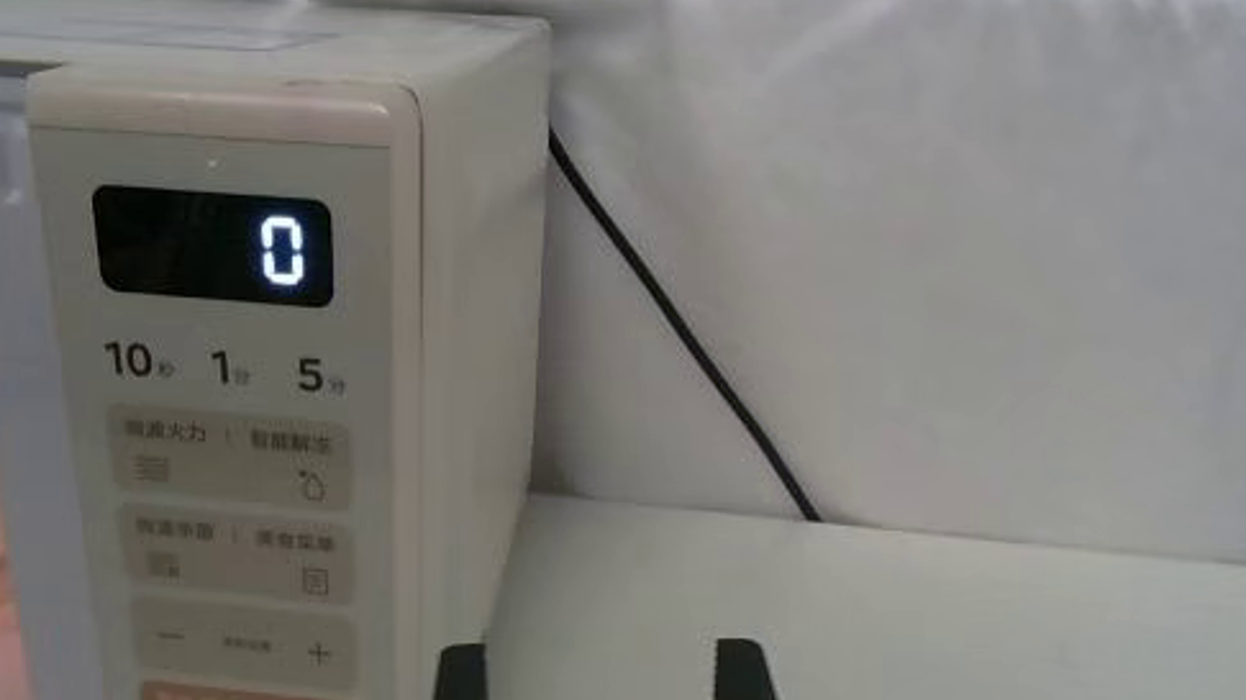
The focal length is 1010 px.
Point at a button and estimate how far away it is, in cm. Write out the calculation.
Pixel: (180, 634)
Edges: (133, 630), (355, 655)
Size in the image = √((355 − 133)² + (655 − 630)²) = 223 px
Physical size ≈ 5.7 cm
Distance = focal length × physical size / size in the image = 1010 × 5.7 / 223 = 25.8 cm
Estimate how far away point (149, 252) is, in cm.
21.6
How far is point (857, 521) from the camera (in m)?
0.550
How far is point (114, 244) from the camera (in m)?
0.216
